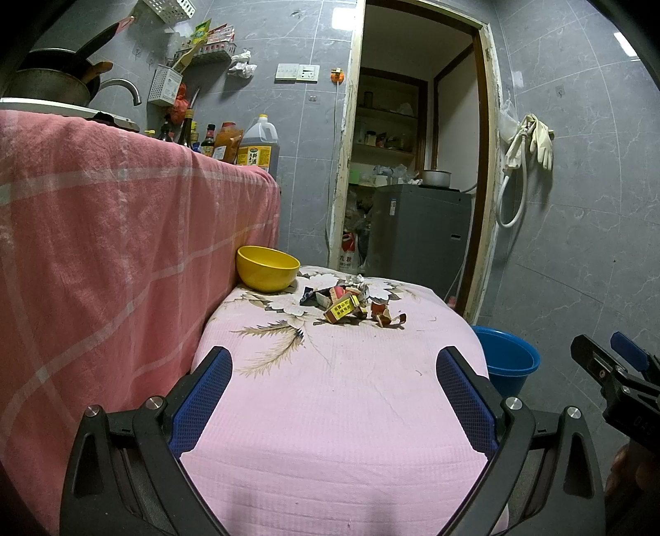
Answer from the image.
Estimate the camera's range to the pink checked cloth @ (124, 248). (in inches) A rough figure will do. 6 in
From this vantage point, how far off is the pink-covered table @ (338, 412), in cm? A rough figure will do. 23 cm
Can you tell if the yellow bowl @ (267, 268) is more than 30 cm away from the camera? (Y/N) Y
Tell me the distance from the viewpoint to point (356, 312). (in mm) 447 mm
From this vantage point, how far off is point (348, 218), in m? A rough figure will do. 1.94 m
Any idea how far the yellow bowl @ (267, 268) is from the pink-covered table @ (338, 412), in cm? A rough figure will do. 31 cm
